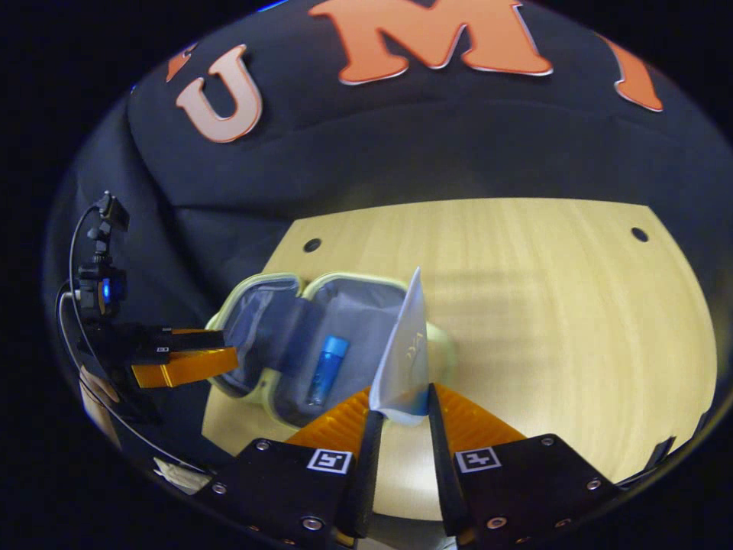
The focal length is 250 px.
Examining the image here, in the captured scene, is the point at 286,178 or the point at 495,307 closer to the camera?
the point at 495,307

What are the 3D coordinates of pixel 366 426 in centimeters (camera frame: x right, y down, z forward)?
(-0.3, 7.9, 9.4)

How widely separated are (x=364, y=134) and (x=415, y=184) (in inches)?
7.36

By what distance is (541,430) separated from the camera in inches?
8.06

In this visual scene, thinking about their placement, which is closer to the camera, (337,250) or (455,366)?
(455,366)

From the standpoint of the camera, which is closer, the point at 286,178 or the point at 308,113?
the point at 308,113

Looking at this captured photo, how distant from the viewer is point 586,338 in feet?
0.84

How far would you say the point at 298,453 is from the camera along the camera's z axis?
0.213 ft

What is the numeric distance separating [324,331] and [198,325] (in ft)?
2.41

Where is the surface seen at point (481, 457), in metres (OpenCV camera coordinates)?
(0.037, 0.073, 0.055)

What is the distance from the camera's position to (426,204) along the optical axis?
60.5 cm

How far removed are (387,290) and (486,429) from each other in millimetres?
326

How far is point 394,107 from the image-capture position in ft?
1.14

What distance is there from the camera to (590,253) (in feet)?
1.11

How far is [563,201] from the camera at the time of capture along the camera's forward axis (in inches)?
17.40

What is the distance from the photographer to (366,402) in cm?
11.8

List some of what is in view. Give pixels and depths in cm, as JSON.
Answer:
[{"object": "pale tube", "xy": [402, 359], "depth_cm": 12.4}, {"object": "suitcase", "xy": [276, 328], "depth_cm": 42.5}]

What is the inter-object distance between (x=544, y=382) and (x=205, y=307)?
1055mm
